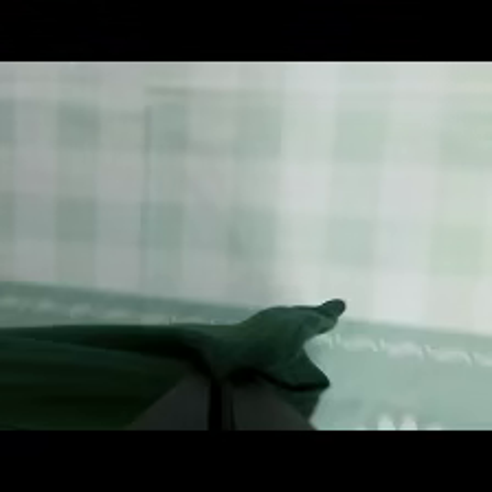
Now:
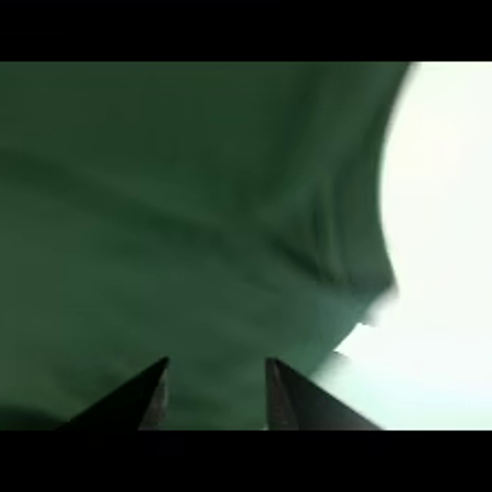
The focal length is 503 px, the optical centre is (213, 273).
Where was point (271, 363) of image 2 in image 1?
on the gripper
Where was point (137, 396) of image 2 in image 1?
on the gripper
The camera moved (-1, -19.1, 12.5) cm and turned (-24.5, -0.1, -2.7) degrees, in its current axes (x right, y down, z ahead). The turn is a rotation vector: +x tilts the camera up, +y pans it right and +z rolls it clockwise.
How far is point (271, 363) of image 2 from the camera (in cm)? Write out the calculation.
Same point in image 1: it moves with the camera, so can't triangulate
Estimated depth ≈ 18.9 cm
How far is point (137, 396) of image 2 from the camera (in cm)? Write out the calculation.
Same point in image 1: it moves with the camera, so can't triangulate
Estimated depth ≈ 15.4 cm
